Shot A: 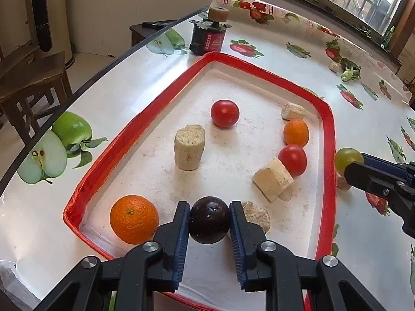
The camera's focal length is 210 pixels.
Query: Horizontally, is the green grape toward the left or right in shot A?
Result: right
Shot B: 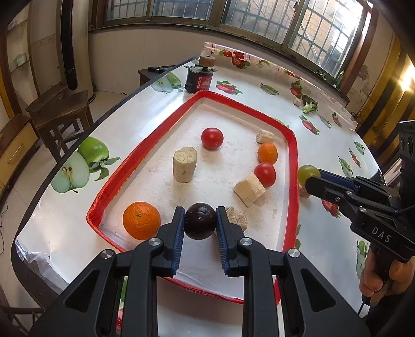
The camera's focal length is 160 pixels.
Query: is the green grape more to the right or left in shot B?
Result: right
